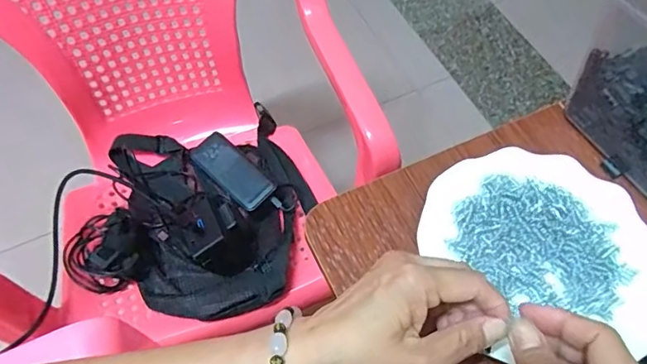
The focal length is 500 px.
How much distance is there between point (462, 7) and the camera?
128.1 cm

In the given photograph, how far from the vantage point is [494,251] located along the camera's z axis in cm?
40.0

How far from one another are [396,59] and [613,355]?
103.4 cm

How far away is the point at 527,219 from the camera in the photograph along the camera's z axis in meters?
0.41

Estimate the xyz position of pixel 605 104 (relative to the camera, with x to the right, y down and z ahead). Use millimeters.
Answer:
(244, -67, 429)

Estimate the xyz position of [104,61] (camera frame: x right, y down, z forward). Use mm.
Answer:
(-279, -154, 633)

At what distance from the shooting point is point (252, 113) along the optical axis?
726mm

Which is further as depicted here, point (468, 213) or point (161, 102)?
point (161, 102)

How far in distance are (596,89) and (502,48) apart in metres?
0.84

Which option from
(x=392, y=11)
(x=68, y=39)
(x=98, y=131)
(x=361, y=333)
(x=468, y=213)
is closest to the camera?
(x=361, y=333)

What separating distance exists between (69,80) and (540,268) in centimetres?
57.8

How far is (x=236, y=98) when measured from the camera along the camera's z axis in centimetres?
72.1

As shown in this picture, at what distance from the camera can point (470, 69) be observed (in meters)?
1.19

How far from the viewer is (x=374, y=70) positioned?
3.999 ft

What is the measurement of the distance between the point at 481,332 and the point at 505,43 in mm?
1087

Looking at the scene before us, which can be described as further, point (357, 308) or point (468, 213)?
point (468, 213)

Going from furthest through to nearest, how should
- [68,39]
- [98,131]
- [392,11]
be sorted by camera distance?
[392,11] > [98,131] > [68,39]

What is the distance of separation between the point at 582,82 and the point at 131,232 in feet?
1.68

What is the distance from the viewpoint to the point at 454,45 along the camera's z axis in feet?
4.04

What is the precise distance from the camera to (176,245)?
2.061ft

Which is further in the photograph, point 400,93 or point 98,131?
point 400,93

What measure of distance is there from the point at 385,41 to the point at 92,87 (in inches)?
31.39

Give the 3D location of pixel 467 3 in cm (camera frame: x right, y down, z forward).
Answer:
(37.5, -46.3, 128.7)
